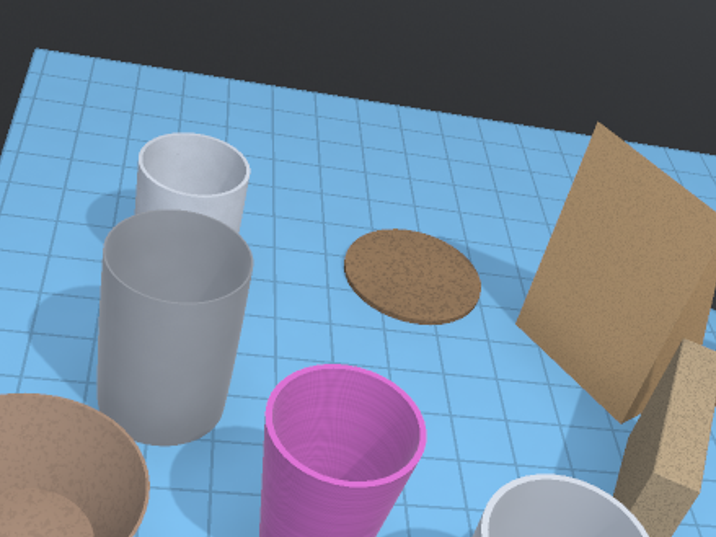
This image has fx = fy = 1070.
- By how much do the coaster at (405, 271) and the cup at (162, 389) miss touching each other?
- about 12.3 cm
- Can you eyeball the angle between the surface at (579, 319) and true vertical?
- about 0 degrees
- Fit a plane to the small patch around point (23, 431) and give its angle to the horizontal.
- about 64 degrees
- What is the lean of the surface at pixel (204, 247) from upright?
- about 0 degrees
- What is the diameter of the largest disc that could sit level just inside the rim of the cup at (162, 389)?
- about 7.0 cm
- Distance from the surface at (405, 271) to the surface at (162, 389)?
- about 23.0 cm
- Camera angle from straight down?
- about 52 degrees
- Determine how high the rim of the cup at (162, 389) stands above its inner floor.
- about 10.1 cm
